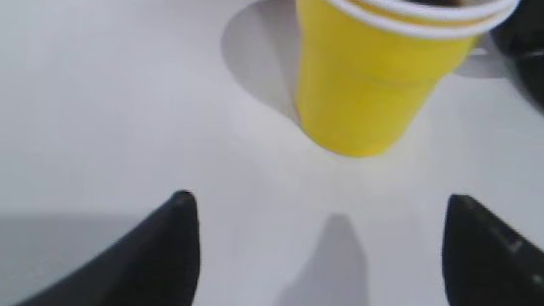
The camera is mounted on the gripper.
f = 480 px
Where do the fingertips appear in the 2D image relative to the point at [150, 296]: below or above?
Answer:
above
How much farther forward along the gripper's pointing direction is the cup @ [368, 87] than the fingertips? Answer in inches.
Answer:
1.8 in
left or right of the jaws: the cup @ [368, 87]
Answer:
right
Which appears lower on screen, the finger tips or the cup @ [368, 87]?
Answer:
the finger tips
